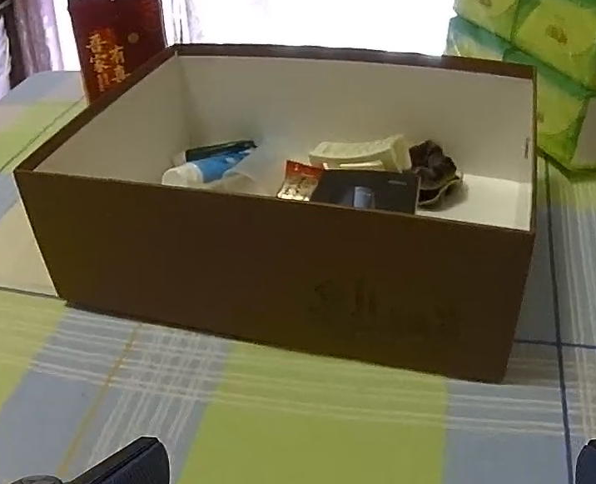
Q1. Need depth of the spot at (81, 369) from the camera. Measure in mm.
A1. 412

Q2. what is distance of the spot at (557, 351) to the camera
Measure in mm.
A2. 388

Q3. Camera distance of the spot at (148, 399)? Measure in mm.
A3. 386

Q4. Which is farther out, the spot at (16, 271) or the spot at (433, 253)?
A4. spot at (16, 271)

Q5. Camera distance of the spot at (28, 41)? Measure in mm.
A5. 1682

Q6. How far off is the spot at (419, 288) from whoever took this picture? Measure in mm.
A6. 343

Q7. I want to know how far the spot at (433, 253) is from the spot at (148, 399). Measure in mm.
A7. 203

